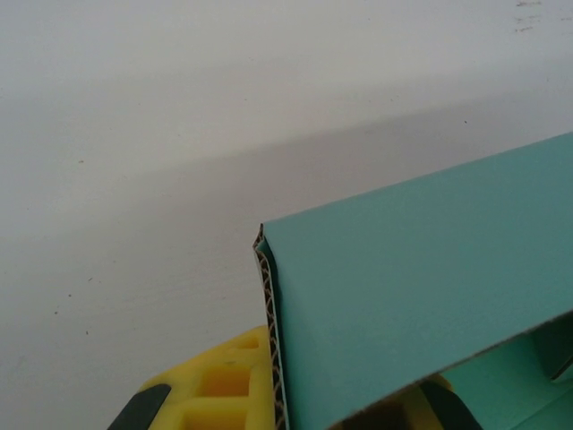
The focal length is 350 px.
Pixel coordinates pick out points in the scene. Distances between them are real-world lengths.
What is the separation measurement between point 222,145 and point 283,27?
0.346 ft

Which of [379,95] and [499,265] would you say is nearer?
[499,265]

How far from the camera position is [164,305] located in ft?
0.518

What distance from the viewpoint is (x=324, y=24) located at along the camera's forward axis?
24.3 centimetres

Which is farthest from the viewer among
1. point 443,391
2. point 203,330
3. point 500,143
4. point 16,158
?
point 500,143

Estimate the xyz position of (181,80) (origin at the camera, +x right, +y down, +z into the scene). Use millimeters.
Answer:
(-63, -83, 215)

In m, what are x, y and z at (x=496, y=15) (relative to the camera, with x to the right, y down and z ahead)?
(0.158, -0.148, 0.258)

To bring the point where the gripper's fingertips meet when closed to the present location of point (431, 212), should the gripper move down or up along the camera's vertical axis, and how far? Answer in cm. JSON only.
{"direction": "up", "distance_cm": 3.5}

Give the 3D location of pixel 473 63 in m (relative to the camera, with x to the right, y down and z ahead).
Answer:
(0.128, -0.103, 0.235)

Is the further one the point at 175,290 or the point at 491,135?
the point at 491,135

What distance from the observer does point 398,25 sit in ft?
0.810

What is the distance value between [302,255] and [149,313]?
106 millimetres

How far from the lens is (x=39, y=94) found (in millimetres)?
205

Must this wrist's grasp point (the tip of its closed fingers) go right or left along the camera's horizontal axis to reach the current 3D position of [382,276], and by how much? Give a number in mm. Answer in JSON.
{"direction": "right", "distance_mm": 18}

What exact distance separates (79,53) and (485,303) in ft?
0.843

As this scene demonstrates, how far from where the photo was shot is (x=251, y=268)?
0.549 ft

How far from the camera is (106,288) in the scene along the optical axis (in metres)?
0.160

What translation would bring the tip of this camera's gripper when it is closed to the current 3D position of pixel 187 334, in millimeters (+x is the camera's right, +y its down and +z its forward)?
(-44, 18, 60)

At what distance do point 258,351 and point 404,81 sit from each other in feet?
0.675

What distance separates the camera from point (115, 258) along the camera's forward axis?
0.544 ft

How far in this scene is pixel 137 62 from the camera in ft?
0.720

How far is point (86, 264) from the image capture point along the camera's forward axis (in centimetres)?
16.4

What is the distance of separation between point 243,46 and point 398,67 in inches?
4.05

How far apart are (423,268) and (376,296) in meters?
0.012

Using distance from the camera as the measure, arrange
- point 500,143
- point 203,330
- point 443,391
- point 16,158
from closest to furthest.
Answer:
point 443,391, point 203,330, point 16,158, point 500,143

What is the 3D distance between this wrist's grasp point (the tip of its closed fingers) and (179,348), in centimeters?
7.8

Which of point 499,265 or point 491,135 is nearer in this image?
point 499,265
